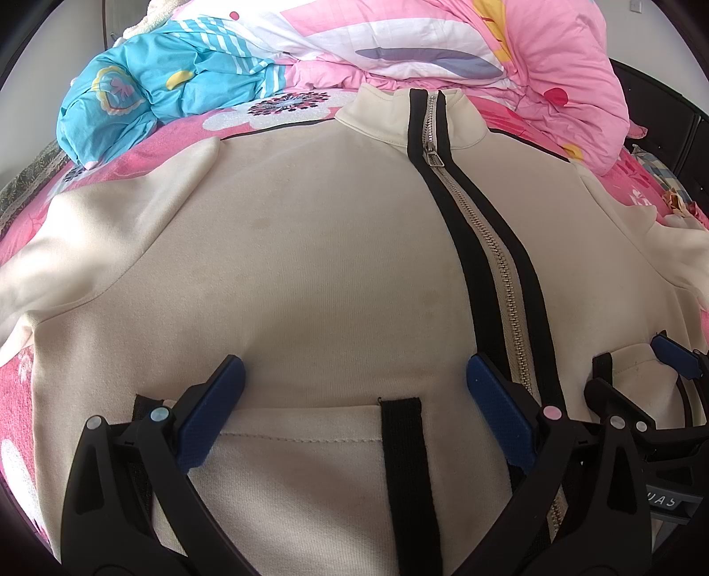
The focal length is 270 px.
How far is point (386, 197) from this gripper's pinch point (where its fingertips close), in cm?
8.2

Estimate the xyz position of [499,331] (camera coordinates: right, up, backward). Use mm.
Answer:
(56, -17, -91)

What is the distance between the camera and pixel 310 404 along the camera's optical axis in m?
0.083

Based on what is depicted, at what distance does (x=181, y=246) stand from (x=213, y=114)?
342 mm

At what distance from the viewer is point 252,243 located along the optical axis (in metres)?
0.114

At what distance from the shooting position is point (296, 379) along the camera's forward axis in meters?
0.088

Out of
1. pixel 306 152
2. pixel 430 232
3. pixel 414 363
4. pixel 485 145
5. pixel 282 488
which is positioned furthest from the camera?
pixel 485 145

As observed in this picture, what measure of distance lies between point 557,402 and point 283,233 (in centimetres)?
13.8

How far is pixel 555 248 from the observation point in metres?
0.126

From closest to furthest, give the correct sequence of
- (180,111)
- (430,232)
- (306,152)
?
(430,232) < (306,152) < (180,111)

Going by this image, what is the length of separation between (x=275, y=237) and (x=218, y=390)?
0.071m

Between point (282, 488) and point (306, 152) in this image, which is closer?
point (282, 488)

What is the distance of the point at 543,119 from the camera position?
34.6 centimetres

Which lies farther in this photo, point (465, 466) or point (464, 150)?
point (464, 150)

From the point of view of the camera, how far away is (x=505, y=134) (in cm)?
22.8

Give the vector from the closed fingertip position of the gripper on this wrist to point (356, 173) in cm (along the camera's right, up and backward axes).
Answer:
(0.3, 10.1, -1.8)

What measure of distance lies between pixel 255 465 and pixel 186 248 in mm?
97

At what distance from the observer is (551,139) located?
1.102 ft

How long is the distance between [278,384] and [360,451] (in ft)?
0.117

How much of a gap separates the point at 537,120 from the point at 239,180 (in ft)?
1.803

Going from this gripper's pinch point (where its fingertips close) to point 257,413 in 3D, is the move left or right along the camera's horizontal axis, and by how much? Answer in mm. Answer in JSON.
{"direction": "left", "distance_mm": 32}

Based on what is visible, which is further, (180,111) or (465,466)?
(180,111)

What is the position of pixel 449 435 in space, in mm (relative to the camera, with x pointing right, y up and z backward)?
(31, -48, -74)

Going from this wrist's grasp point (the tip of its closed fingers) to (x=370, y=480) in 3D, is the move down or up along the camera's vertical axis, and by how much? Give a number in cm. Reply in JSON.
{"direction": "down", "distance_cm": 2.3}

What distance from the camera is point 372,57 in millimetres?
346

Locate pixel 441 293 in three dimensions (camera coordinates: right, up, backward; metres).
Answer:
(0.034, -0.003, -0.101)

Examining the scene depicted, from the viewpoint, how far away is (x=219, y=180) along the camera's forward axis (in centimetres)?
13.7
